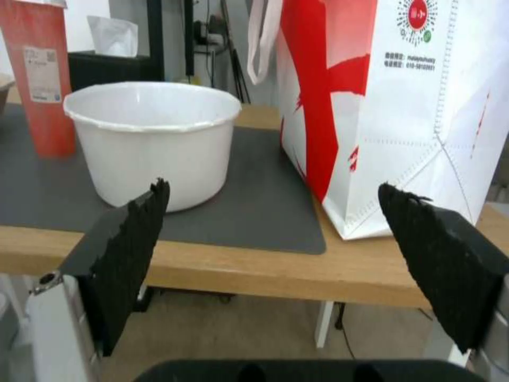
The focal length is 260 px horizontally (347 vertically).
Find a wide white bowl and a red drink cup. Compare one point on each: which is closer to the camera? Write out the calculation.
Wide white bowl: pixel (153, 140), depth ~ 27.3 cm
Red drink cup: pixel (42, 85), depth ~ 38.2 cm
Compare the depths: 27.3 < 38.2
Answer: wide white bowl
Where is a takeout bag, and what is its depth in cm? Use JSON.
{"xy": [403, 106], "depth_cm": 26.9}
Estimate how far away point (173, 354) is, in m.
1.042
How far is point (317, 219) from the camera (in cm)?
35.0
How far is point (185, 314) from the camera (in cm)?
118.9
